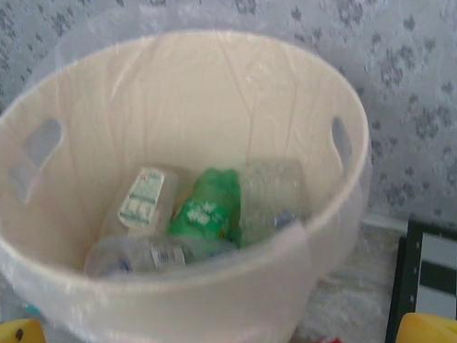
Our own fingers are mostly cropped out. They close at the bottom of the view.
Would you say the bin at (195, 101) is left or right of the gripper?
Left.
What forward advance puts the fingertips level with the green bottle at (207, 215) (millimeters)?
267 millimeters.
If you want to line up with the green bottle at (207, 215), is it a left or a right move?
Left.
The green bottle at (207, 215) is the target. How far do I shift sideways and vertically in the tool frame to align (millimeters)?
Left 11 millimeters, down 107 millimeters.
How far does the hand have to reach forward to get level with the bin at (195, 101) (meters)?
0.317 meters.
